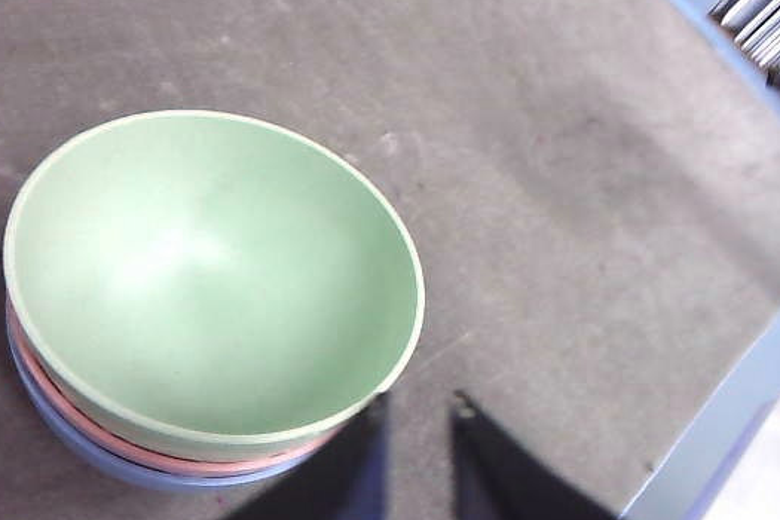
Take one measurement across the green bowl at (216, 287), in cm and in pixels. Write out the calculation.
Real size ≈ 14.9 cm
Edge pixels: (43, 362), (381, 193)
Size in the image = √((381 - 43)² + (362 - 193)²) = 378 px
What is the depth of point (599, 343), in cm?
49.1
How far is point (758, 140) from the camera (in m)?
0.808
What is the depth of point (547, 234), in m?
0.533
